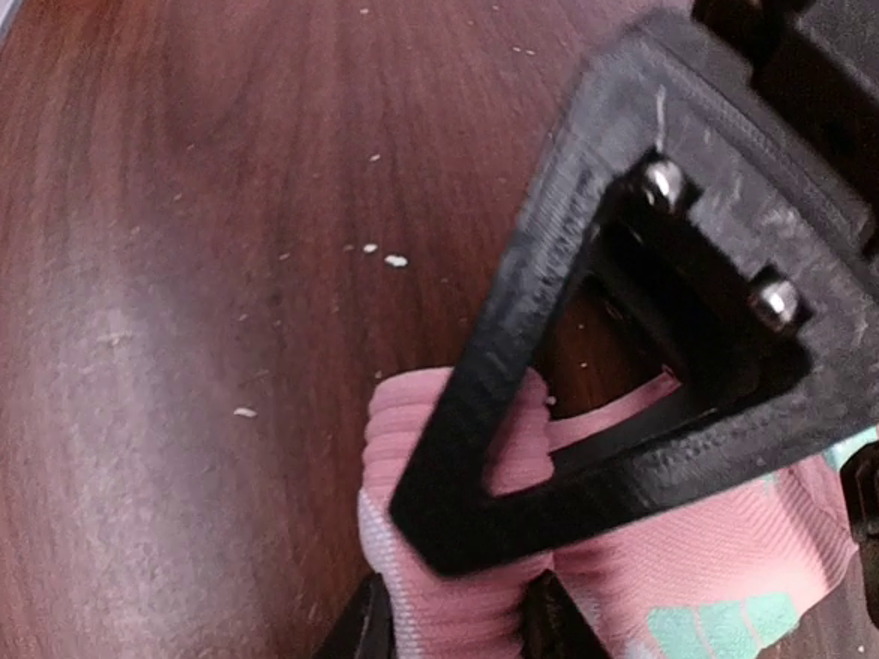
> What's the camera's distance to the pink fabric at (762, 538)?
a. 20 cm
b. 7 cm
c. 4 cm
d. 12 cm
d
> distance left right from fingers to the pink fabric at (762, 538)?
a. 9 cm to the left
b. 9 cm to the right
b
